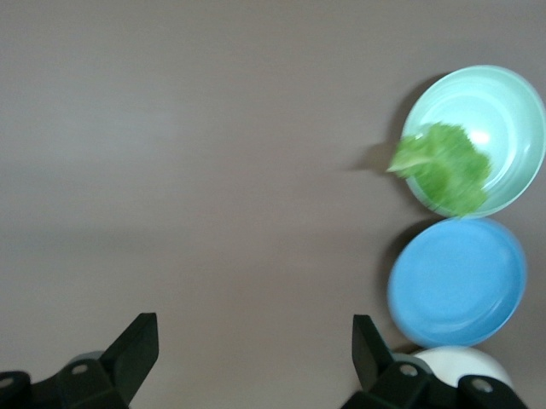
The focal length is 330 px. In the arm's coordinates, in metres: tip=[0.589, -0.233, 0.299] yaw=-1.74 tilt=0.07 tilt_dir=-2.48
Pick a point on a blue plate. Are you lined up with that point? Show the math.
Blue plate: at (457, 280)
Going straight down, the gripper lands at: (257, 224)
Gap right in the picture ≈ 0.288 m
Gap up in the picture ≈ -0.091 m
Picture right, in the arm's axes = (cos(yaw), sin(yaw)) = (cos(-1.74), sin(-1.74)) = (-0.168, -0.986)
Picture up, in the arm's axes = (-sin(yaw), cos(yaw)) = (0.986, -0.168)
Move = gap right × picture right + gap up × picture up = 0.288 × (-0.168, -0.986) + (-0.091) × (0.986, -0.168) = (-0.138, -0.269) m
New position = tip + move = (0.589, -0.233) + (-0.138, -0.269) = (0.451, -0.502) m
Length of the move = √((-0.138)² + (-0.269)²) = 0.302 m
Lined up (within 0.02 m)? 0.302 ≥ 0.02, so no
